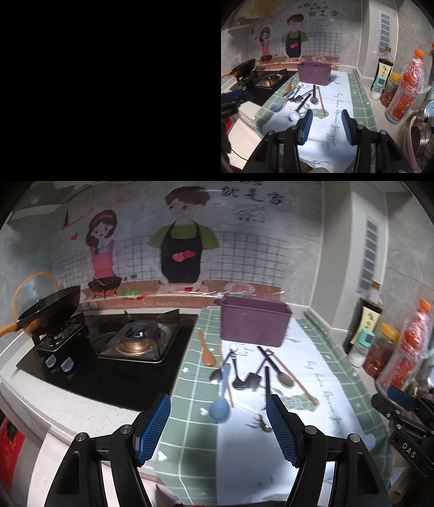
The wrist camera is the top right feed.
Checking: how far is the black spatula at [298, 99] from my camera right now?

Roughly 34.4 cm.

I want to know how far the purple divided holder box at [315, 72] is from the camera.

Roughly 42.2 cm.

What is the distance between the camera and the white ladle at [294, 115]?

Roughly 25.9 cm.

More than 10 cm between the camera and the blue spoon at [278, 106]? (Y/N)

Y.

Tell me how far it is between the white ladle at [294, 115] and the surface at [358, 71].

Roughly 49.5 cm.

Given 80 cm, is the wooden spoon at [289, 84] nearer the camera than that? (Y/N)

Y.

